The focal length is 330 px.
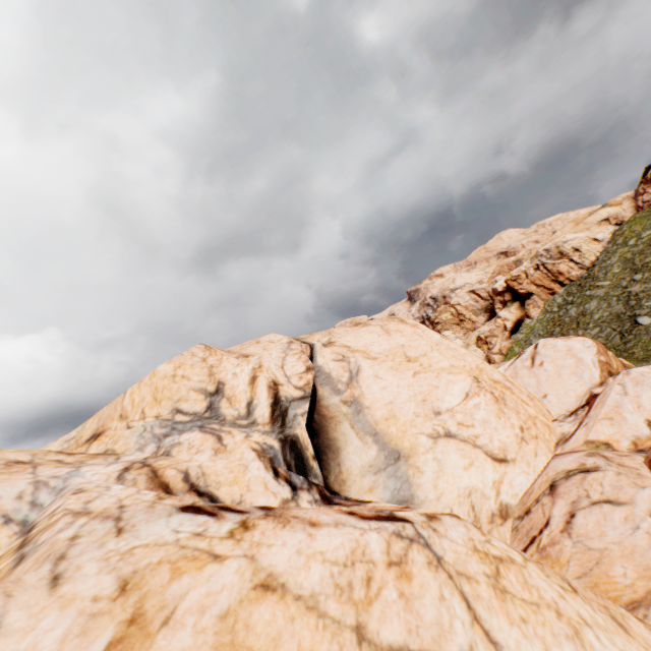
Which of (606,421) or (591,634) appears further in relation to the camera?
(606,421)

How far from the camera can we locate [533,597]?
404 cm

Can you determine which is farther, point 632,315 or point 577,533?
point 632,315

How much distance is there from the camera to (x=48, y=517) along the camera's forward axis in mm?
4230

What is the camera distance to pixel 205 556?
11.4ft

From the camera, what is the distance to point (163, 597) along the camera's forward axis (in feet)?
9.73

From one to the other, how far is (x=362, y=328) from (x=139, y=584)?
1269 centimetres

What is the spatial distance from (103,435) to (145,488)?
159 inches

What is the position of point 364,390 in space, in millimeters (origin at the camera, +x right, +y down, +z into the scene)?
(1348, 2223, 11203)

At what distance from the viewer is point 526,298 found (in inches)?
1806

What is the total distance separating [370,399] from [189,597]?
8.36 m

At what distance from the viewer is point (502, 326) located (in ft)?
154

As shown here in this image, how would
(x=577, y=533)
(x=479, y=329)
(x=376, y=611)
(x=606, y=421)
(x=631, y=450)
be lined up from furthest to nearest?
(x=479, y=329) > (x=606, y=421) > (x=631, y=450) > (x=577, y=533) > (x=376, y=611)

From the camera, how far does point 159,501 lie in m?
4.64

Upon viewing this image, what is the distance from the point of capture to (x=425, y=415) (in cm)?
1046

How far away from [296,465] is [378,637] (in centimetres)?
449

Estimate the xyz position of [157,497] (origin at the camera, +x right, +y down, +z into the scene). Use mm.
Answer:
(-2459, 2518, 4754)

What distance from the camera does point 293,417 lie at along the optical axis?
27.3 feet

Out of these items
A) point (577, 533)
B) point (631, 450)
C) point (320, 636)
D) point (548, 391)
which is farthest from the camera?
point (548, 391)

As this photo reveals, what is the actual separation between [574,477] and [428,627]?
21.3ft

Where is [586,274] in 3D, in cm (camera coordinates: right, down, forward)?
(3239, -638, 4041)

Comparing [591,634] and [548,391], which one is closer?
[591,634]

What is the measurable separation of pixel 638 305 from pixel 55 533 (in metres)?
41.5
